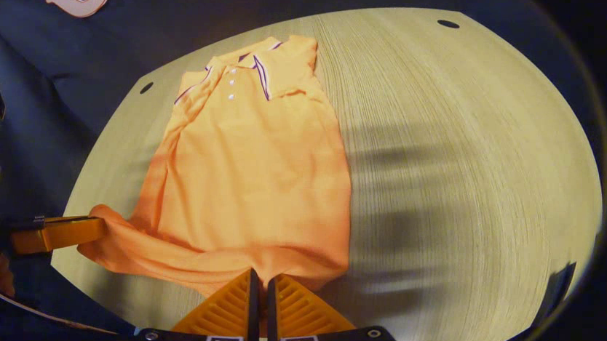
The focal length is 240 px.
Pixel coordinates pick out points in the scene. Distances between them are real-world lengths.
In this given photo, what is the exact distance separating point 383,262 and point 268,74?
0.314 metres

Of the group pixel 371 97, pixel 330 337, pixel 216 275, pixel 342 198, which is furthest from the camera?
pixel 371 97

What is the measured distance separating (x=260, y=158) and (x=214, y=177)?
2.21 inches

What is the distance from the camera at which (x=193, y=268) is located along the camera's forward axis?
15.7 cm

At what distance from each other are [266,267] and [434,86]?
31.6cm

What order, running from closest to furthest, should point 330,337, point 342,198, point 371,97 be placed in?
1. point 330,337
2. point 342,198
3. point 371,97

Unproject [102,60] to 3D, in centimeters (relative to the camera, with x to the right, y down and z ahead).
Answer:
(-58.7, -40.5, 43.6)

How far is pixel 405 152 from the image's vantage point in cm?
22.4

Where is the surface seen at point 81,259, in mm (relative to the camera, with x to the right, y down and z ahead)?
(-356, 171, 223)

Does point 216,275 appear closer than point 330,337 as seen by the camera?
No

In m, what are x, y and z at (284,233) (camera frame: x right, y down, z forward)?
(-0.014, 0.061, 0.191)

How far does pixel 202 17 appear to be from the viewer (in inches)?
16.99

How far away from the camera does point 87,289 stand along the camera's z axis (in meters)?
0.189

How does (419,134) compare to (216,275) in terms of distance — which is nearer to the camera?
(216,275)

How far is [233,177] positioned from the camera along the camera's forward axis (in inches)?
9.31

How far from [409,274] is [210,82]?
1.363 ft

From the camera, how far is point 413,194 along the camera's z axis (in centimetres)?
19.9

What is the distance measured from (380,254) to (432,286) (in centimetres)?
6.0

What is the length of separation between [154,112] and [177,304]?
0.429 m

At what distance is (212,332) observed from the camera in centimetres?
6.7

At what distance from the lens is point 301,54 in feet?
1.122

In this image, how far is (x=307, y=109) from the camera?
271 mm
